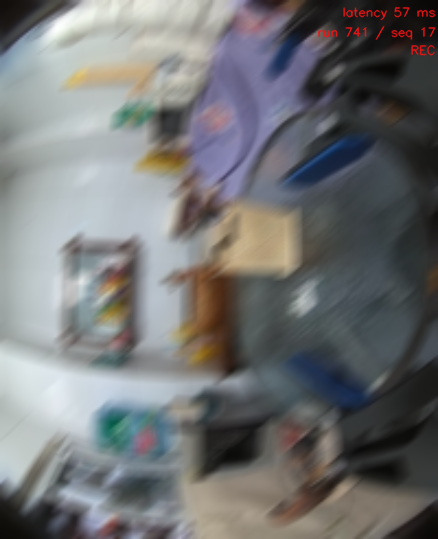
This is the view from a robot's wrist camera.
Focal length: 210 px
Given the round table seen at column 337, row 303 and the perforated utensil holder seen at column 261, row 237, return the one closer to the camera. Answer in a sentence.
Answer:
Weighing the round table seen at column 337, row 303 against the perforated utensil holder seen at column 261, row 237 for camera distance, the nearer is the round table.
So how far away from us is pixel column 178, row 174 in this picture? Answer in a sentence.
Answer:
The depth of pixel column 178, row 174 is 146.7 cm.
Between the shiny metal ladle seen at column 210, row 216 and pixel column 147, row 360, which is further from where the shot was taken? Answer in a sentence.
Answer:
Checking pixel column 147, row 360 against the shiny metal ladle seen at column 210, row 216, the farther from the camera turns out to be pixel column 147, row 360.
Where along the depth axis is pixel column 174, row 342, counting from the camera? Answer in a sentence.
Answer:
Looking through the camera, pixel column 174, row 342 is about 136.9 cm away.
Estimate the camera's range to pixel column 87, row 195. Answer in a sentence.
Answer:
Looking through the camera, pixel column 87, row 195 is about 129.2 cm away.
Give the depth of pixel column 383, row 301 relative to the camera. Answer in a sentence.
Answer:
In this image, the depth of pixel column 383, row 301 is roughly 20.6 cm.
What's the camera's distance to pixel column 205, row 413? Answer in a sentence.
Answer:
Looking through the camera, pixel column 205, row 413 is about 77.6 cm away.
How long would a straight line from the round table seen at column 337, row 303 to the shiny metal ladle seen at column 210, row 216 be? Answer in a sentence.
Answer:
As the crow flies, the round table seen at column 337, row 303 to the shiny metal ladle seen at column 210, row 216 is 30.2 cm.
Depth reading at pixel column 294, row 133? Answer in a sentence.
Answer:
Along the camera's viewing axis, pixel column 294, row 133 is 40.6 cm out.
